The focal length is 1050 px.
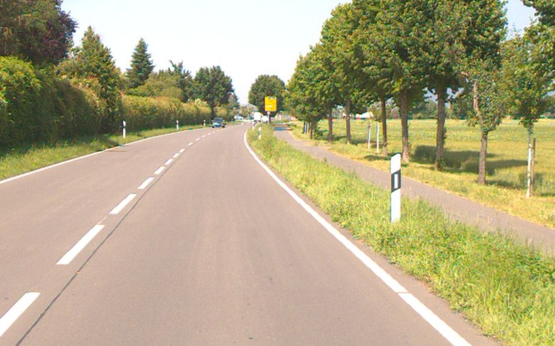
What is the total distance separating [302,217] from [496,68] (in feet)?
78.3

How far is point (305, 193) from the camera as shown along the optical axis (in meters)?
22.1

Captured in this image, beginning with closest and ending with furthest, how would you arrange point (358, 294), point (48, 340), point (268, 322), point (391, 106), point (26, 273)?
point (48, 340) < point (268, 322) < point (358, 294) < point (26, 273) < point (391, 106)

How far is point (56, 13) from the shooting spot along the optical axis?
45.9m

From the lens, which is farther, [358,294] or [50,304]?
[358,294]

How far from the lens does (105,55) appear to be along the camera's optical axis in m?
67.8

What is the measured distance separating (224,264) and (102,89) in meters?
58.1

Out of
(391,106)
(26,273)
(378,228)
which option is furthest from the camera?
(391,106)

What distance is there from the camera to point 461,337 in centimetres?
760

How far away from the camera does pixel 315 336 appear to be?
7.50m

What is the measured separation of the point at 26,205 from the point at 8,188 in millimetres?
4548

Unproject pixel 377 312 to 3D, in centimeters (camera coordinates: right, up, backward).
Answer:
(80, -108, -861)

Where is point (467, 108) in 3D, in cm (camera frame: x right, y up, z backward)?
(748, 244, -4166)

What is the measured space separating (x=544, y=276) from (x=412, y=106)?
155 feet

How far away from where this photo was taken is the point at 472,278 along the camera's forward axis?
9.27 m

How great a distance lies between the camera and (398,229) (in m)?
12.9

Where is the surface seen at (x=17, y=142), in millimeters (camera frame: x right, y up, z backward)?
(-9499, 1049, -37925)

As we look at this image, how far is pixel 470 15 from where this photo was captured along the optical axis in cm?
4545

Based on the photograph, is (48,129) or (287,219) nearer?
(287,219)

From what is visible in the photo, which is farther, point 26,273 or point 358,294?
point 26,273

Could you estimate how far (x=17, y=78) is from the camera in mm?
38157

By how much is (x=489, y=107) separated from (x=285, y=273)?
29.6m

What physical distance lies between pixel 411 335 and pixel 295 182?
1740 cm
